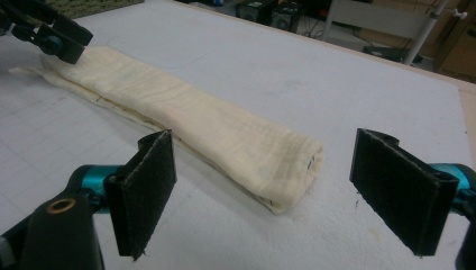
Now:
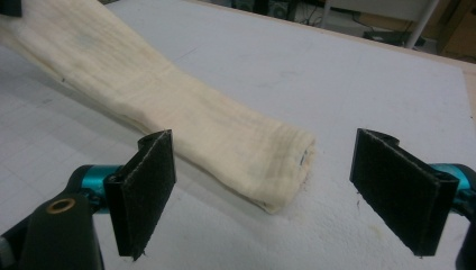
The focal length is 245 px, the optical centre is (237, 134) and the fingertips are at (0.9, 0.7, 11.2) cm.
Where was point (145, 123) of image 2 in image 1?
[157, 122]
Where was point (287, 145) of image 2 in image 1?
[296, 150]
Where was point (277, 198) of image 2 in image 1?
[285, 197]
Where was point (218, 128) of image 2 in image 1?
[228, 130]
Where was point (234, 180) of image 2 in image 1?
[244, 177]
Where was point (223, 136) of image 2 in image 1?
[236, 138]
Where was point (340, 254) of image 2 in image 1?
[341, 254]
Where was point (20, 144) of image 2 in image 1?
[37, 138]
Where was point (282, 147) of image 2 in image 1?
[291, 152]
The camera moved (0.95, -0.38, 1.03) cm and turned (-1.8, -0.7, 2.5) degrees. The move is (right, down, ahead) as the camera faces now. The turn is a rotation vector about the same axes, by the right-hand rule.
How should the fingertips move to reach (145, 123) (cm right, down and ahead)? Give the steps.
Same point in image 1: (157, 122)
Lens distortion: small
Corrected for the turn = (157, 122) rotated by (1.8, 0.7, -2.5) degrees = (160, 118)
Shift in x = 160 - 145 = 15 px
Pixels from centre = 160 - 237 = -77 px
Depth = (focal length * move right - pixels from centre * move ahead) / shift = (245 * 0.95 - (-77) * 1.03) / 15 = (232.75 - (-79.31)) / 15 = 312.06 / 15 = 20.8 cm
Right of the camera = (x - centre x) * depth / focal length = (145 - 237) * 20.8 / 245 = -7.8 cm
Down from the camera = (y - centre y) * depth / focal length = (123 - 134) * 20.8 / 245 = -0.9 cm
Offset = (right, down, depth) - fingertips = (-7.8, -0.9, 20.8) - (0.9, 0.7, 11.2) = (-8.7, -1.6, 9.6) cm
Would closing now pinch that exact spot? no
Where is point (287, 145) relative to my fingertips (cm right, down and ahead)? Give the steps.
Same point in image 1: (296, 150)
Lens distortion: small, but the shift is too small to rely on once the turn is undone
Depth ≈ 18.7 cm
Right of the camera = (x - centre x) * depth / focal length = (287 - 237) * 18.7 / 245 = 3.8 cm
Down from the camera = (y - centre y) * depth / focal length = (145 - 134) * 18.7 / 245 = 0.8 cm
Offset = (right, down, depth) - fingertips = (3.8, 0.8, 18.7) - (0.9, 0.7, 11.2) = (2.9, 0.1, 7.5) cm
Would closing now pinch that exact spot? no
